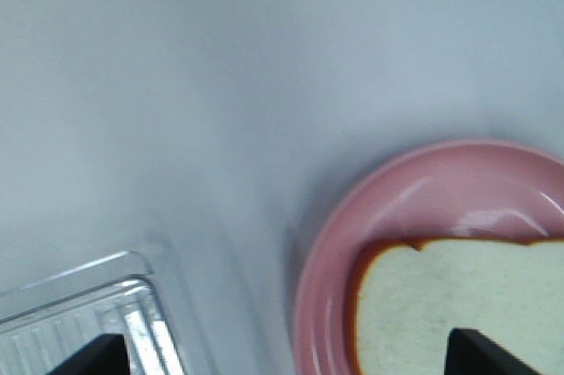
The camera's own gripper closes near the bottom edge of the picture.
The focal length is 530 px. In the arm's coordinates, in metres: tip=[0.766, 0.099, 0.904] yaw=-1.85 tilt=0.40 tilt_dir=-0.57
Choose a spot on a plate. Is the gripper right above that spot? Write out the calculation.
Plate: pixel (476, 188)
Going straight down, the gripper lands at: (240, 290)
Gap right in the picture ≈ 0.133 m
Gap up in the picture ≈ 0.060 m
Picture right, in the arm's axes = (cos(yaw), sin(yaw)) = (cos(-1.85), sin(-1.85)) = (-0.276, -0.961)
Picture up, in the arm's axes = (-sin(yaw), cos(yaw)) = (0.961, -0.276)
Move = gap right * picture right + gap up * picture up = 0.133 * (-0.276, -0.961) + 0.060 * (0.961, -0.276) = (0.021, -0.144) m
Target = tip + move = (0.766, 0.099) + (0.021, -0.144) = (0.787, -0.045) m
Distance to move = sqrt(0.021^2 + (-0.144)^2) = 0.146 m
Lined up (within 0.02 m)? 0.146 >= 0.02, so no
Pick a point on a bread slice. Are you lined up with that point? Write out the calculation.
Bread slice: pixel (414, 289)
Going straight down, the gripper lands at: (240, 290)
Gap right in the picture ≈ 0.091 m
Gap up in the picture ≈ 0.003 m
Picture right, in the arm's axes = (cos(yaw), sin(yaw)) = (cos(-1.85), sin(-1.85)) = (-0.276, -0.961)
Picture up, in the arm's axes = (-sin(yaw), cos(yaw)) = (0.961, -0.276)
Move = gap right * picture right + gap up * picture up = 0.091 * (-0.276, -0.961) + 0.003 * (0.961, -0.276) = (-0.022, -0.088) m
Target = tip + move = (0.766, 0.099) + (-0.022, -0.088) = (0.744, 0.011) m
Distance to move = sqrt((-0.022)^2 + (-0.088)^2) = 0.091 m
Lined up (within 0.02 m)? 0.091 >= 0.02, so no
